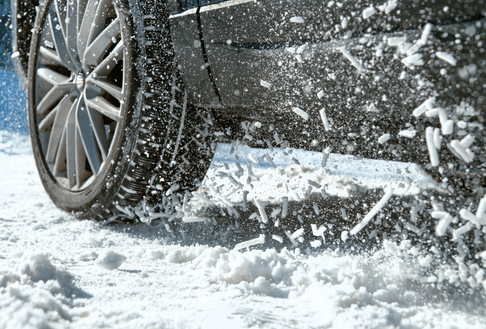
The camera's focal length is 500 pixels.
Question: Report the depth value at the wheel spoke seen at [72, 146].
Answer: About 128.9 centimeters from the camera.

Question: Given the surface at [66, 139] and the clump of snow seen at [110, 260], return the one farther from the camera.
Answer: The surface at [66, 139].

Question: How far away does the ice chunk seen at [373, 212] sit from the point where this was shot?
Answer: It's 94.7 centimeters away.

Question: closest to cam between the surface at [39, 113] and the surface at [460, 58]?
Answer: The surface at [460, 58], it seems.

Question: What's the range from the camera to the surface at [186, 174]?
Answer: It's 120.0 centimeters away.

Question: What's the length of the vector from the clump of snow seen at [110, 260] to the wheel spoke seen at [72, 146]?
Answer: ~43.6 centimeters

